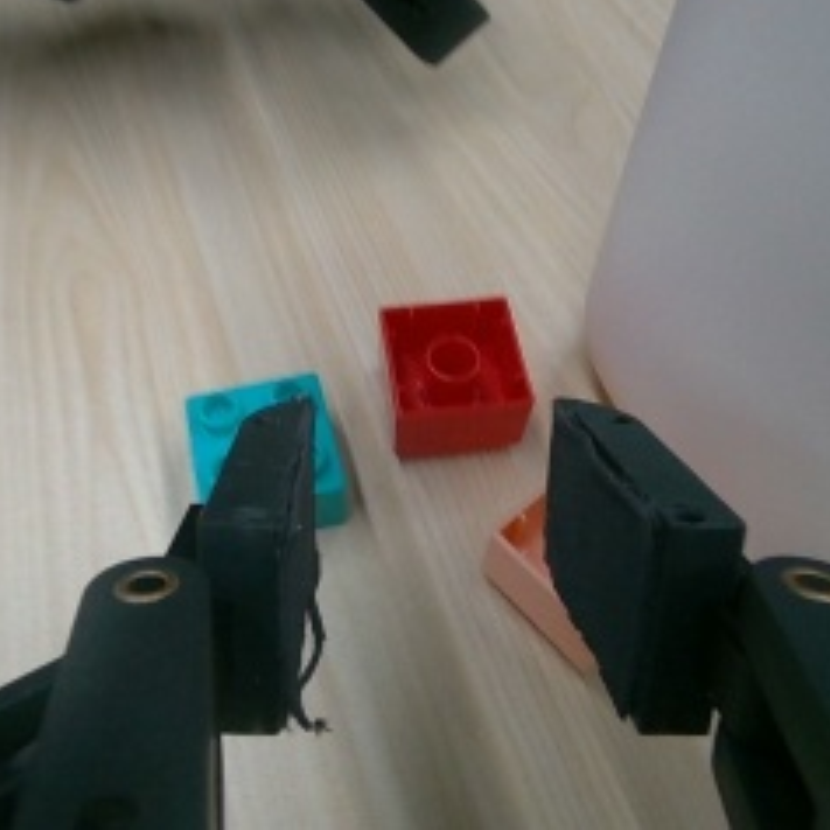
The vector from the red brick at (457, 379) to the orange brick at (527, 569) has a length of 4.7 cm.
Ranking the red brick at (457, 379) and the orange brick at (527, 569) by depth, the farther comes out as the red brick.
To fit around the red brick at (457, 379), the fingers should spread 3.1 cm.
